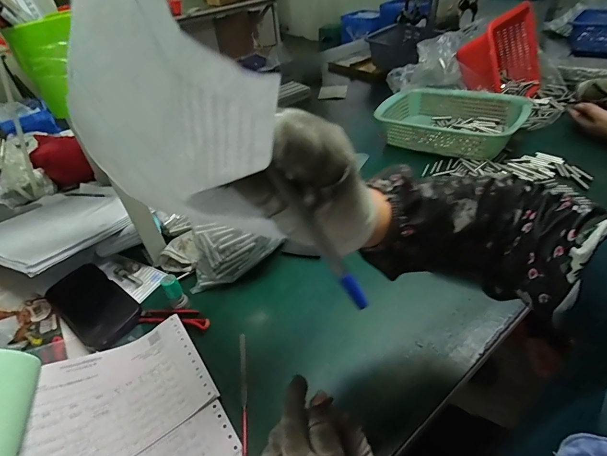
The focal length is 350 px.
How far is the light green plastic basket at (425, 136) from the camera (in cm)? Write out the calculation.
Edge pixels: (373, 113), (517, 130)
Physical size ≈ 32.8 cm
Size in pixels = √((517 − 373)² + (130 − 113)²) = 145 px
Depth = focal length × physical size / size in pixels = 350 × 32.8 / 145 = 79.2 cm
